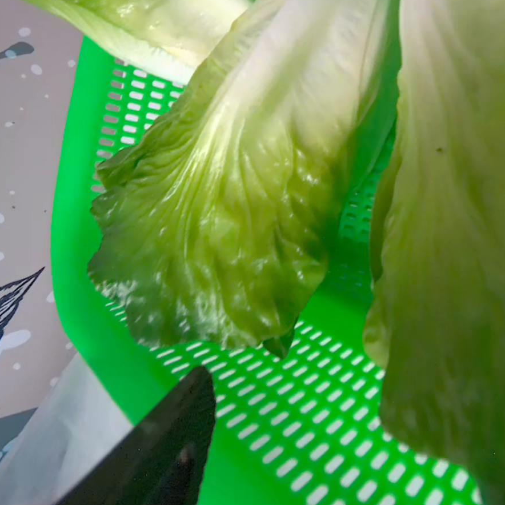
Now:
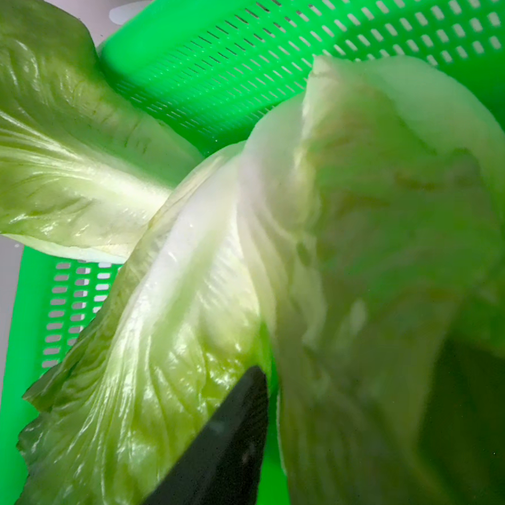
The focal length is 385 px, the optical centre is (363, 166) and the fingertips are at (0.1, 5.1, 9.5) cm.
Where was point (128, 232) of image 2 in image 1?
[200, 40]
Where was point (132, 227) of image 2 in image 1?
[204, 36]
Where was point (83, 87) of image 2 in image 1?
out of view
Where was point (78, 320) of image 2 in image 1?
[130, 132]
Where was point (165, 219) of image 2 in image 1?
[256, 18]
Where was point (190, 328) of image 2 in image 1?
[281, 122]
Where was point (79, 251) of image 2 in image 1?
[144, 53]
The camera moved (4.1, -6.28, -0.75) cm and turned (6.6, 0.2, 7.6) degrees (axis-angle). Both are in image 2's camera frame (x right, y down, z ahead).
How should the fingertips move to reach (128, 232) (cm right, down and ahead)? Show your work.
Match in image 1: (200, 40)
Lens distortion: small, but non-square pixels can throw off triangulation
Depth by eye ~ 22.1 cm
Right of the camera ~ -13.5 cm
Down from the camera ~ 3.5 cm
Offset = (right, down, depth) - fingertips = (-13.5, 3.5, 22.1) - (0.1, 5.1, 9.5) = (-13.6, -1.6, 12.6) cm
Between the fingers? no
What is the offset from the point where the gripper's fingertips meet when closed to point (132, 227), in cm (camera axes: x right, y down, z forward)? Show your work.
Match in image 1: (204, 36)
Lens distortion: small, but non-square pixels can throw off triangulation
Depth by eye ~ 22.0 cm
Right of the camera ~ -13.3 cm
Down from the camera ~ 3.3 cm
Offset = (right, down, depth) - fingertips = (-13.3, 3.3, 22.0) - (0.1, 5.1, 9.5) = (-13.4, -1.8, 12.5) cm
Between the fingers? no
